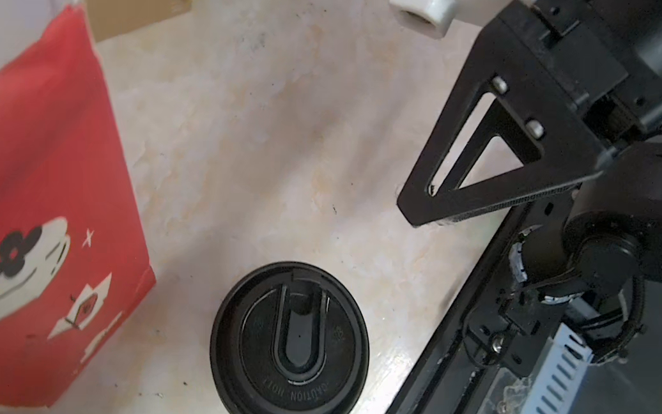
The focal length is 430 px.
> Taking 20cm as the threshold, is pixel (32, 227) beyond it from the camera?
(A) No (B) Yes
A
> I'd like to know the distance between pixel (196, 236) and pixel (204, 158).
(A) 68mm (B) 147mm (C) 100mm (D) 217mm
A
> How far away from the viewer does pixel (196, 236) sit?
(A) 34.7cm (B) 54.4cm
A
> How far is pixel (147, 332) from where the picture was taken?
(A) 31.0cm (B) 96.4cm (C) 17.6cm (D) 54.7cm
A
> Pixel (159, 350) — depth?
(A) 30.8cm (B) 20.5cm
A
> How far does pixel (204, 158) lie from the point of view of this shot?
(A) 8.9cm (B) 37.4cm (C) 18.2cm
B
